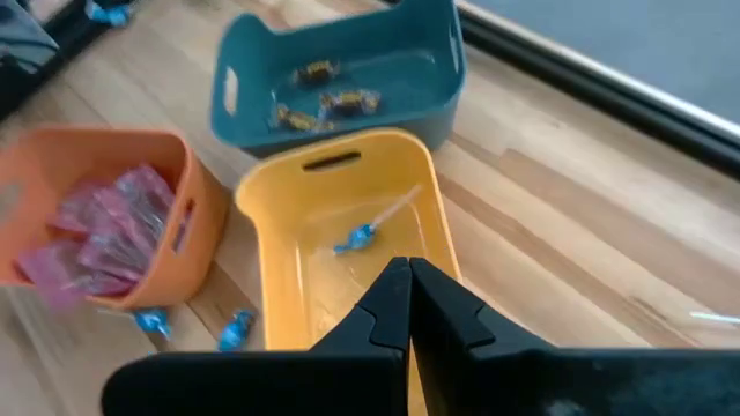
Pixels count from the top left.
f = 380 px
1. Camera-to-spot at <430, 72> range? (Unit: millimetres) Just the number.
362
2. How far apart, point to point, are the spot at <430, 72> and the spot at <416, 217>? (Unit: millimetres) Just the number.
148
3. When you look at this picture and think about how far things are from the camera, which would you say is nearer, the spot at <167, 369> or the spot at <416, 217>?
spot at <167, 369>
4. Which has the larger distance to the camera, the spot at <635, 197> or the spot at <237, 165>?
spot at <237, 165>
